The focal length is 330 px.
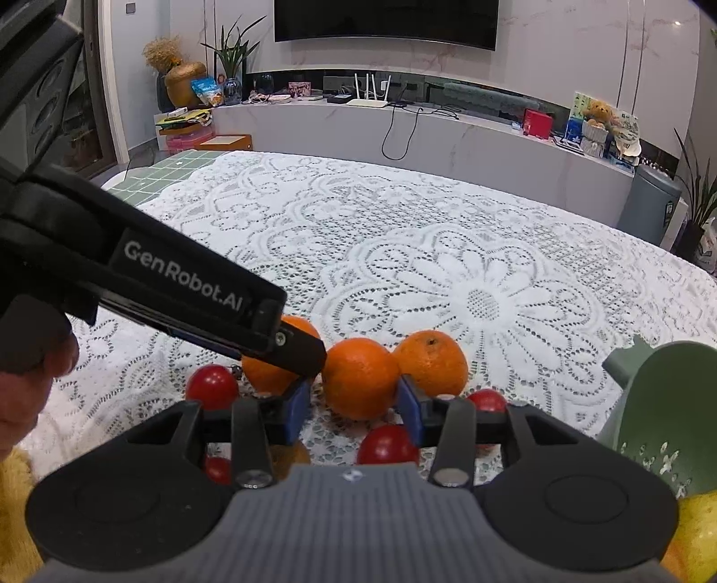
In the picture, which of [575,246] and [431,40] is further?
[431,40]

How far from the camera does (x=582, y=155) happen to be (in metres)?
1.203

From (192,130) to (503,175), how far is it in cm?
184.0

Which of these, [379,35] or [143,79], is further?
[143,79]

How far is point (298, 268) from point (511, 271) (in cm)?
19.7

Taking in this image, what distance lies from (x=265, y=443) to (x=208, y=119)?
225.8 centimetres

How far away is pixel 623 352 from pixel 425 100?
186.6 centimetres

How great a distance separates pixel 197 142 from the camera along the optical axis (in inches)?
69.59

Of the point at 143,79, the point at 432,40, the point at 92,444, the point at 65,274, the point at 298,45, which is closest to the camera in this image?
the point at 65,274

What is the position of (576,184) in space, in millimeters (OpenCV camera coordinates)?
(1071, -565, 1288)

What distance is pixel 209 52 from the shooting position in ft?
5.519

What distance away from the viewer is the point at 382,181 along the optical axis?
17.24 inches

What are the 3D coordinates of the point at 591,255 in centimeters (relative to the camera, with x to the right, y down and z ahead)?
(28.4, -5.5, 32.5)

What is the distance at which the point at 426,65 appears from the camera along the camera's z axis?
1426mm

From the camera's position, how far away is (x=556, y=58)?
1110 millimetres

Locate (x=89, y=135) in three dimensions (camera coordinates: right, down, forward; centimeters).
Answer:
(-210.2, -132.7, 179.8)

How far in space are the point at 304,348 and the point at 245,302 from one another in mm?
59

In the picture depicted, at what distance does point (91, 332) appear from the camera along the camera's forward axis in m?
0.220

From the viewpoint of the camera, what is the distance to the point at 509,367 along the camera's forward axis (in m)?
0.210

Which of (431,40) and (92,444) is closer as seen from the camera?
(92,444)

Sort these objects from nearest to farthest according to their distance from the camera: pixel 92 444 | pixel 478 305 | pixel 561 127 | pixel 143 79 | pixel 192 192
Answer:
pixel 92 444
pixel 478 305
pixel 192 192
pixel 561 127
pixel 143 79

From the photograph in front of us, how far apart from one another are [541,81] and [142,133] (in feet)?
9.191

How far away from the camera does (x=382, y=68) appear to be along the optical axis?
1.513 meters
